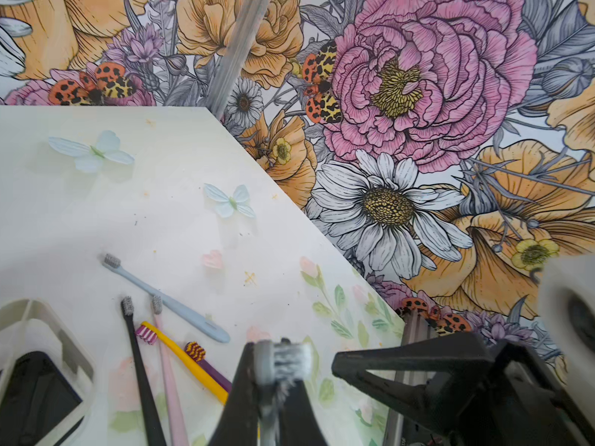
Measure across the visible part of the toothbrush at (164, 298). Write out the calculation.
Physical span ≈ 18.2 cm
Opposite edges: (104, 258), (229, 341)
Apparent span = √((229 - 104)² + (341 - 258)²) = 150 px
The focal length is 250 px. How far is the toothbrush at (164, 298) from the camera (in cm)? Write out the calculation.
Depth = focal length × physical span / apparent span = 250 × 18.2 / 150 = 30.3 cm
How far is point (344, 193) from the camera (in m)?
0.613
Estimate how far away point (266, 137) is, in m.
0.687
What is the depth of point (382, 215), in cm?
57.8
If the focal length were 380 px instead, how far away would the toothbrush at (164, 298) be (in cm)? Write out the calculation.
Depth = focal length × physical span / apparent span = 380 × 18.2 / 150 = 46.1 cm
